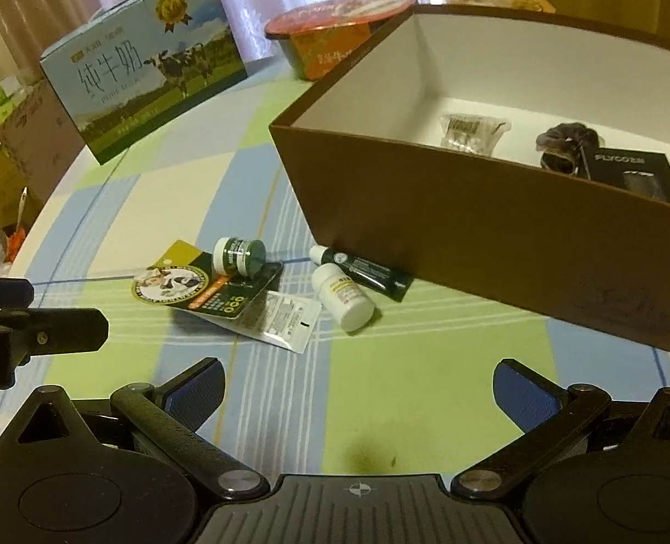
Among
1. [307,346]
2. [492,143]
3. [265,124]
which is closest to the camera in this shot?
[307,346]

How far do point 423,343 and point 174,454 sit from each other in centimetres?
21.5

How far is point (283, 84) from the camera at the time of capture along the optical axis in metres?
0.54

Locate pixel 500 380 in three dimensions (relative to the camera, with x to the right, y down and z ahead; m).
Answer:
(0.053, 0.035, 0.122)

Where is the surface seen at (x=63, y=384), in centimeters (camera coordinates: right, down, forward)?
(-25.5, 10.6, 31.3)

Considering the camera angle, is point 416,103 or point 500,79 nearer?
point 500,79

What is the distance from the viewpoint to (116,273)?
0.39 meters

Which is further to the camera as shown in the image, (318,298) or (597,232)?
(318,298)

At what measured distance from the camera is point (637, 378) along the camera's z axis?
0.20 m

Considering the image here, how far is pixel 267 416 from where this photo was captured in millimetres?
256

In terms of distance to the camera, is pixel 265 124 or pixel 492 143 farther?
pixel 265 124

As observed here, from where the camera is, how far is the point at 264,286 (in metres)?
0.31

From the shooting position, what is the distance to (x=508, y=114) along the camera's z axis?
1.244ft

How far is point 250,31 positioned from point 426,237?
54.52 inches

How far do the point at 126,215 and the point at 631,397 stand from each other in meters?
0.52

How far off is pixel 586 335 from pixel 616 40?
265 millimetres

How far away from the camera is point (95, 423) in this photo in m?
0.08

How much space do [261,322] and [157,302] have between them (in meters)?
0.08

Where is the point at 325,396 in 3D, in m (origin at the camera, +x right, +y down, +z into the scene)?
(-0.006, 0.080, 0.256)

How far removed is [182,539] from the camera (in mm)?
44

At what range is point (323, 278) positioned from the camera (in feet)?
0.94

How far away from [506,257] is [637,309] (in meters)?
0.09

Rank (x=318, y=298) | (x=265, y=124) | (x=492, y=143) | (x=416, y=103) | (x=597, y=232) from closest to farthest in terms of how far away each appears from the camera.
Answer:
1. (x=597, y=232)
2. (x=318, y=298)
3. (x=492, y=143)
4. (x=416, y=103)
5. (x=265, y=124)
